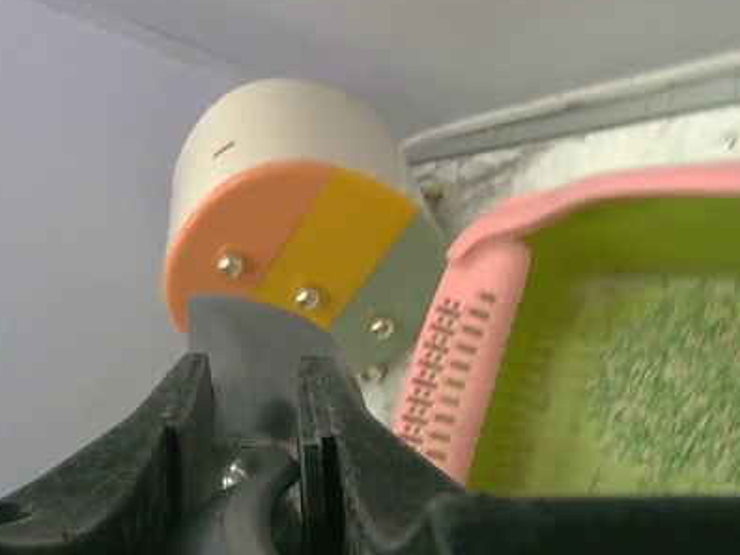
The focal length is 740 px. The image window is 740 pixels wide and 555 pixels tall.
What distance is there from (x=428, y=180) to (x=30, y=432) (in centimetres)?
51.0

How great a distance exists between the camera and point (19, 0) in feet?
2.44

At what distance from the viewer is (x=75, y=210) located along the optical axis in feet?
2.56

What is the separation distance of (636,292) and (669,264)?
0.03 meters

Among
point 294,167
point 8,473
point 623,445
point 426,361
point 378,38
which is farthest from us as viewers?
point 8,473

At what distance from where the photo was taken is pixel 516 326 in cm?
56.4

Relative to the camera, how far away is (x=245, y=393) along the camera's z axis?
14.8 cm

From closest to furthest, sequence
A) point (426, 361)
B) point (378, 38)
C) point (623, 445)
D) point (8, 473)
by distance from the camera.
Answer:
point (623, 445) → point (426, 361) → point (378, 38) → point (8, 473)

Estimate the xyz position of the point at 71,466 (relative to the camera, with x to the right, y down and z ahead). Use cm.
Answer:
(-3.7, 2.3, 8.7)

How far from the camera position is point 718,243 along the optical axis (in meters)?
0.44

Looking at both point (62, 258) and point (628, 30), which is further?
point (62, 258)

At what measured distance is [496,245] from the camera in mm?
487

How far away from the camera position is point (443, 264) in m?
0.64

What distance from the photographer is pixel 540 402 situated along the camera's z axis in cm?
54.5

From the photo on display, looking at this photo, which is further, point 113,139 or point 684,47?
point 113,139

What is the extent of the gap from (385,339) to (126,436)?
0.58m

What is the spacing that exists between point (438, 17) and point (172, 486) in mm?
564

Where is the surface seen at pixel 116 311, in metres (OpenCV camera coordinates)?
(-0.286, 0.038, 0.806)

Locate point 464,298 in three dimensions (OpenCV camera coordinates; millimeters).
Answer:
(62, 14, 506)

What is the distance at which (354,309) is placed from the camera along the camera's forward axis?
2.125 feet

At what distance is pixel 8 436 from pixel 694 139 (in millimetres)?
705

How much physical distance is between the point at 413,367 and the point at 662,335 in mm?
160

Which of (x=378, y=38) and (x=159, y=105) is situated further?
(x=159, y=105)
